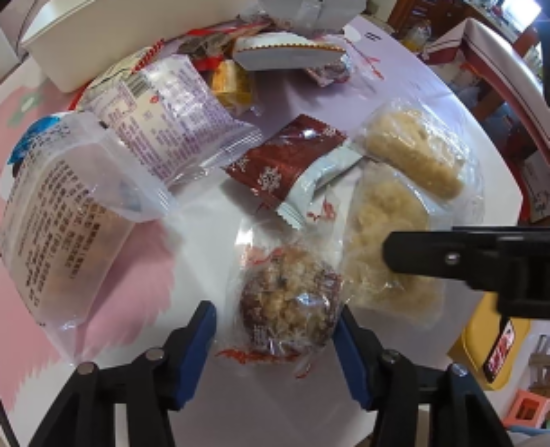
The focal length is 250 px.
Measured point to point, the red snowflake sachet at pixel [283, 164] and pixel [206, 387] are 11.9 cm apart.
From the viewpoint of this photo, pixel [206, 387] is 10.1 cm away.
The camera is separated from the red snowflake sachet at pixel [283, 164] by 12.2 cm.
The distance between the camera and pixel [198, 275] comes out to 11.8 cm.
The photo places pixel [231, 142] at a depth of 14.1 cm.
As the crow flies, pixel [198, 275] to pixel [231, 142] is 7.9 cm.
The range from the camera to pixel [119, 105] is 9.5 cm.
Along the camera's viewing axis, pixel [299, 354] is 9.1 cm out.
